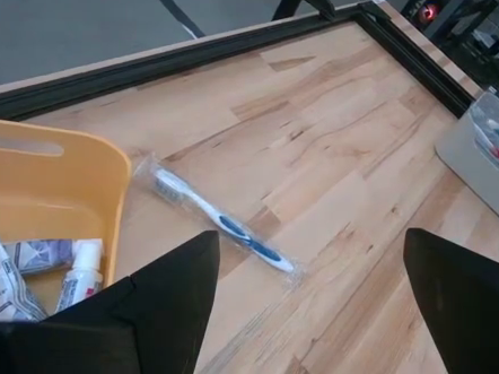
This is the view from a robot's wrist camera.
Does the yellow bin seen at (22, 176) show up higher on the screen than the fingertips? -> yes
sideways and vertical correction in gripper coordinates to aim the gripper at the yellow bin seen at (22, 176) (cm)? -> 21.2 centimetres to the left, 4.2 centimetres down
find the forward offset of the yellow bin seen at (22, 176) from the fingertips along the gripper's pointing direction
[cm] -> 16.4 centimetres
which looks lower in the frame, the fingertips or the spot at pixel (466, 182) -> the fingertips
